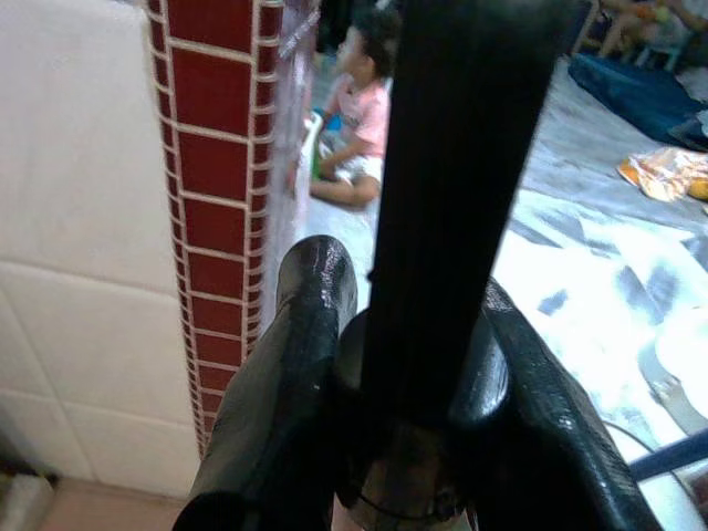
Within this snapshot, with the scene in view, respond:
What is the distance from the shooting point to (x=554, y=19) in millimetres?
49

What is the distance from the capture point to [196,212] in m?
0.329

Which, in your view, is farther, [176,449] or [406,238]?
[176,449]

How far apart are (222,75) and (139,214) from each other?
6.32 inches

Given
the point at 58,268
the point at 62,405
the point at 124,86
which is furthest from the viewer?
the point at 62,405

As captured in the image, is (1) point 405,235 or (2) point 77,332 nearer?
(1) point 405,235

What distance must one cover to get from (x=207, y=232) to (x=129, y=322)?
18.5cm

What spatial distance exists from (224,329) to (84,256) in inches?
5.71

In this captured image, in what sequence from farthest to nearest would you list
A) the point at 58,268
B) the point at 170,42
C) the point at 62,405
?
the point at 62,405 → the point at 58,268 → the point at 170,42

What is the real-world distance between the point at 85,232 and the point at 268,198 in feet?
0.627

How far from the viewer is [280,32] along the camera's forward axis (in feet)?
0.815

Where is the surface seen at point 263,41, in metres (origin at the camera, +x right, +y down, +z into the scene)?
(-0.052, -0.124, 0.248)

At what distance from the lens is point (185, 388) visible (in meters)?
0.513

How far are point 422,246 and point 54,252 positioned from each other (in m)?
0.457

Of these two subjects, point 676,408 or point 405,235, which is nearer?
point 405,235

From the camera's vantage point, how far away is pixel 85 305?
1.487 ft

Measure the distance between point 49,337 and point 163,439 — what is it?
20.2cm

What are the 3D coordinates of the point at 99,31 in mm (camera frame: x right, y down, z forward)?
(-165, -149, 285)

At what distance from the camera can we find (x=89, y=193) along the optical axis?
1.194 feet

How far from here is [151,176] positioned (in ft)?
1.129

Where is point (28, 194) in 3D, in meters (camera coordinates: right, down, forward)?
(-0.278, -0.060, 0.377)

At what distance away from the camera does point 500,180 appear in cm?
5.6

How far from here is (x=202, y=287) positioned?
14.81 inches
